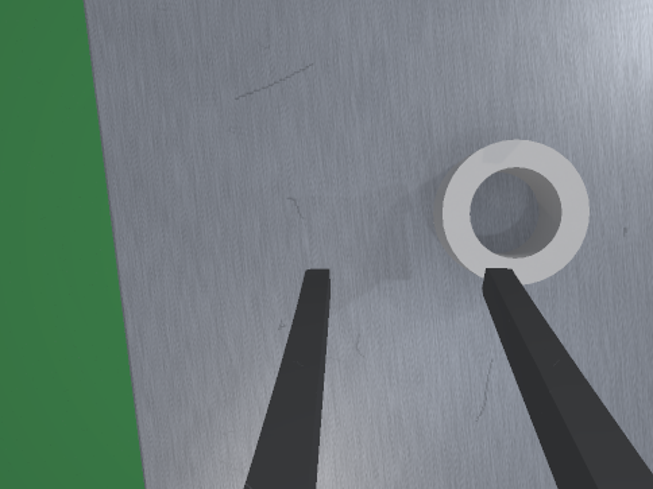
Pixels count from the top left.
(1) Does the gap between the lens and pixel <136, 305> exceed 0.3 m?
a: Yes
b: No
Solution: b
(2) dist pixel <298, 104> to pixel <436, 0>?
a: 0.033 m
b: 0.067 m
c: 0.047 m
Solution: b
(3) So how far away from us is pixel <208, 117> in this picture?
a: 0.168 m
b: 0.079 m
Solution: a
(4) Where along the depth axis is pixel <436, 0>, counting from the camera?
a: 0.033 m
b: 0.015 m
c: 0.156 m
d: 0.072 m
Solution: c
(5) Distance of pixel <180, 128> from the lens?
a: 0.169 m
b: 0.741 m
c: 0.453 m
d: 0.277 m
Solution: a
(6) How far does pixel <136, 222> lie from the point of view of this shot?
a: 0.174 m
b: 0.081 m
Solution: a
